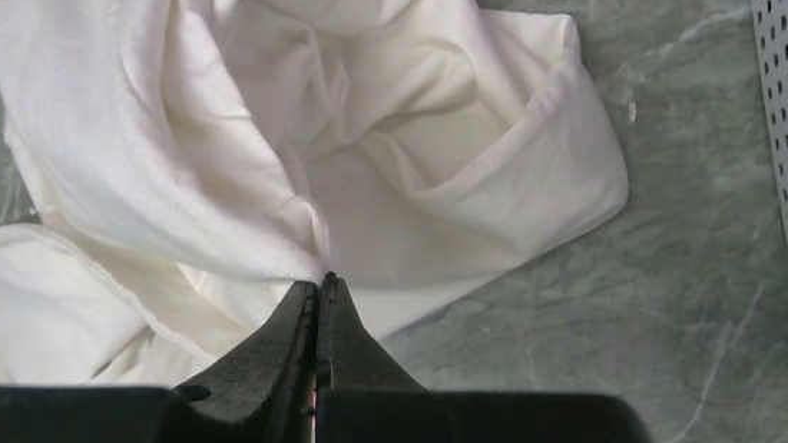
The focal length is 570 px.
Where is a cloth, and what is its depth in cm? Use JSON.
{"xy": [238, 121], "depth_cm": 16.6}
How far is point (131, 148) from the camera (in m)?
0.167
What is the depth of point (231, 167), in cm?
16.5
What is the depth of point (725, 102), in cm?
25.9
